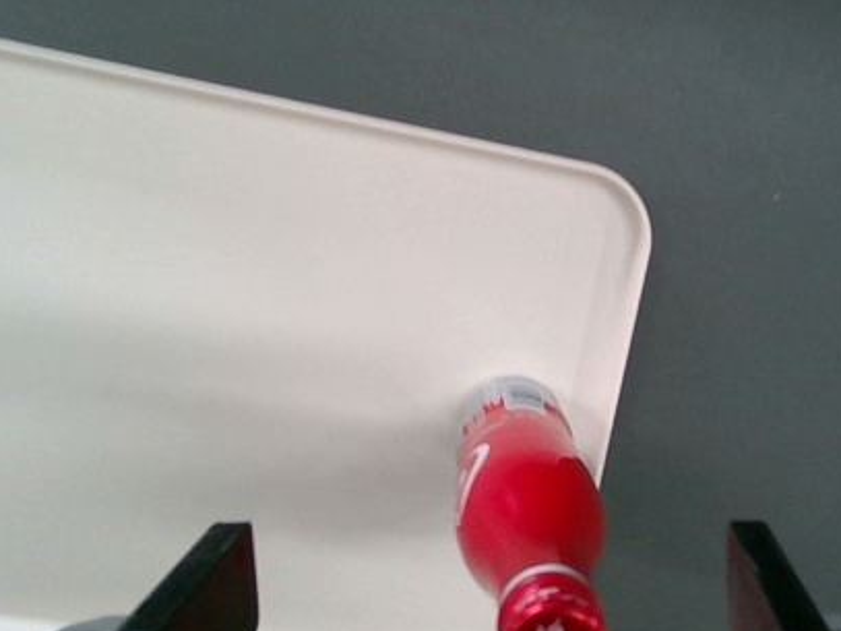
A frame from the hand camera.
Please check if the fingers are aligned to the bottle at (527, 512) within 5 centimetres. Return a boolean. True
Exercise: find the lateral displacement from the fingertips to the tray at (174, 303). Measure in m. Looks like 0.145 metres to the left.
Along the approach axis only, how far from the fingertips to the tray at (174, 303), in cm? 18.9 centimetres from the fingertips.
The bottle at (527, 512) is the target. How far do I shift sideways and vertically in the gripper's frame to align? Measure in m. It's 0.008 metres to the right and 0.034 metres down.
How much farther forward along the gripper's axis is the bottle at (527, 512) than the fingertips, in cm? 8.4 centimetres forward.
